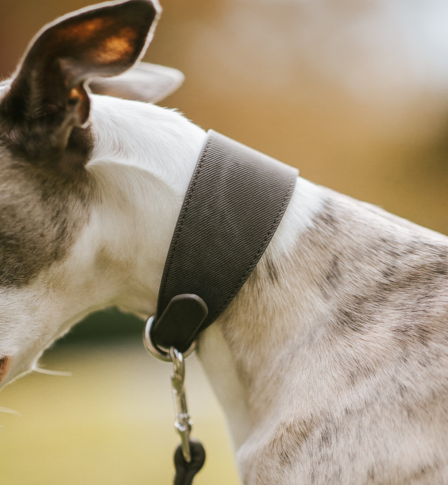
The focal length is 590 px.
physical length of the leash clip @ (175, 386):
8 cm.
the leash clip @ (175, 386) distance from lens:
31 cm.
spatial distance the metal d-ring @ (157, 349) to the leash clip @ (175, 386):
2 cm.
